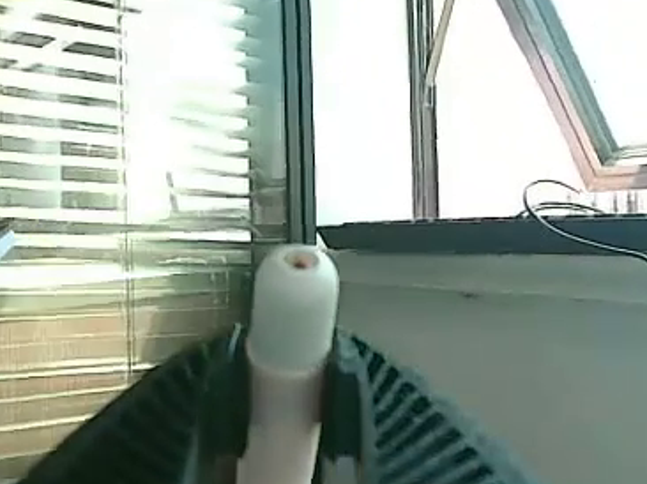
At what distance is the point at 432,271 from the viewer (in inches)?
25.31

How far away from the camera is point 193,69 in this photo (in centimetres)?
78.2

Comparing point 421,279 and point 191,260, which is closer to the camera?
point 421,279

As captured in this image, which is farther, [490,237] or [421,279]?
[421,279]

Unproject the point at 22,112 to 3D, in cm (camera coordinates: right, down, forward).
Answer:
(-26.0, -11.2, 68.6)

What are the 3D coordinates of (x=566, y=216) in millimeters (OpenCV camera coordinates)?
(161, -17, 527)

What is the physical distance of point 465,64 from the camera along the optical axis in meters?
0.953

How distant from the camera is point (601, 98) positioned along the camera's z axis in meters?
1.036

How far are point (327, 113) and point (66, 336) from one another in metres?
0.337

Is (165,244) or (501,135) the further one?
(501,135)

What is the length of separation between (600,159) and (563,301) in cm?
55.3

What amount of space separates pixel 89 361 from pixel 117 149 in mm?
194

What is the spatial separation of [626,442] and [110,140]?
499 millimetres

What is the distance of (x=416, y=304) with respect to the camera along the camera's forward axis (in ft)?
2.288

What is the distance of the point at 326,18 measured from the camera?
821 mm

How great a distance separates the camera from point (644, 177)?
40.49 inches

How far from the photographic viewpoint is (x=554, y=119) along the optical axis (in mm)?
1056
